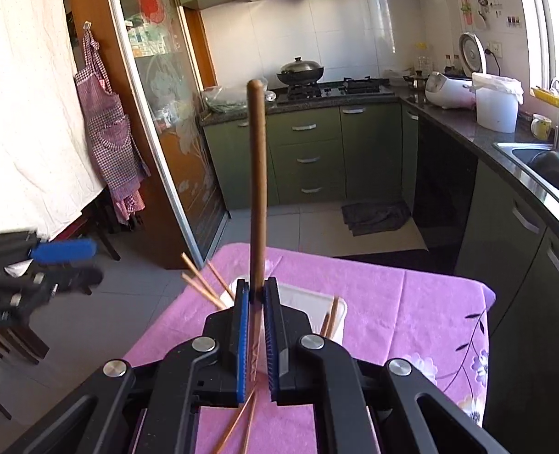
how far is it the spot at pixel [208, 105] to the spot at pixel [50, 348]
[centimetres]

193.7 centimetres

Estimate how far from the lens the spot at pixel [50, 348] is. [centimetres]

121.8 centimetres

Which of the two, the spot at pixel [365, 119] or the spot at pixel [203, 347], is further from the camera?

The spot at pixel [365, 119]

distance from camera to the spot at pixel [208, 105] in centimetres?

172.8 centimetres

